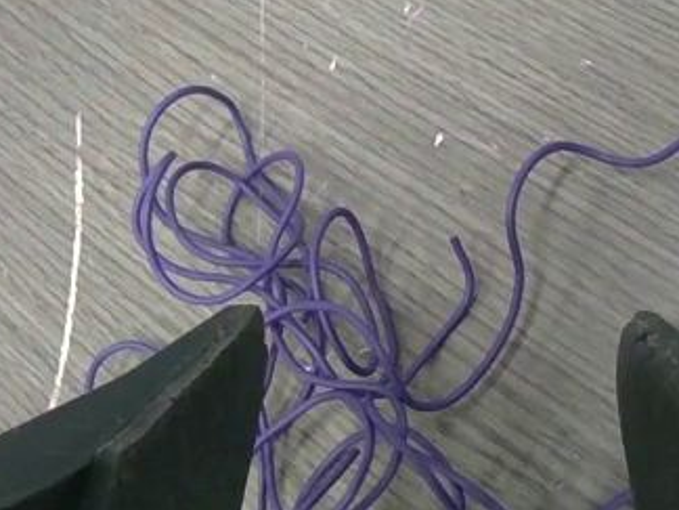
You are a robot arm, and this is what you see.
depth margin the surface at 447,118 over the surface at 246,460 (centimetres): 6
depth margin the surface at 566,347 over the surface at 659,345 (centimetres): 6
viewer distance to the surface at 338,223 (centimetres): 21
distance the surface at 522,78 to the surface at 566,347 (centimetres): 6
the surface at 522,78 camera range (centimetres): 20
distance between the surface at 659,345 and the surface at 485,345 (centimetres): 7
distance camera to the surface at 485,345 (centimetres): 19
